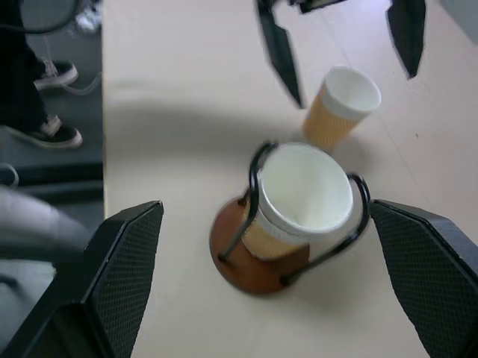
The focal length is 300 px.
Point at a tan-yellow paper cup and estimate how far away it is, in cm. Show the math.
Position in the image: (349, 96)
Edge pixels: (306, 136), (366, 76)
Span in pixels = √((366 - 306)² + (136 - 76)²) = 85 px
True span ≈ 10.3 cm
Depth = focal length · true span / span in pixels = 300 · 10.3 / 85 = 36.4 cm
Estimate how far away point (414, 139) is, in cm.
45.3
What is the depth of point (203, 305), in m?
0.265
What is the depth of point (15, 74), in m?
0.864
